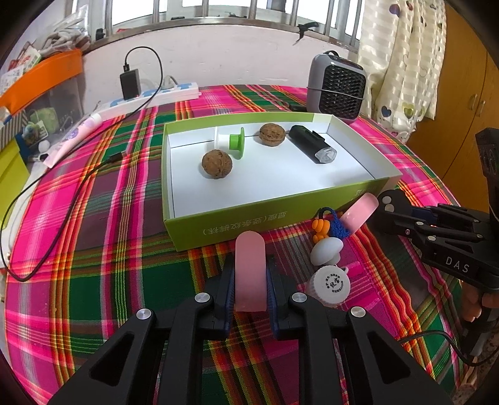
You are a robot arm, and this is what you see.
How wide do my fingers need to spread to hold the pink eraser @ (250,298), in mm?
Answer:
roughly 17 mm
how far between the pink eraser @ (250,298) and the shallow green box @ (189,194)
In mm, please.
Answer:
I get 106 mm.
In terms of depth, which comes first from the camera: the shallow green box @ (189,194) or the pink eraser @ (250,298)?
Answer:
The pink eraser sits closer.
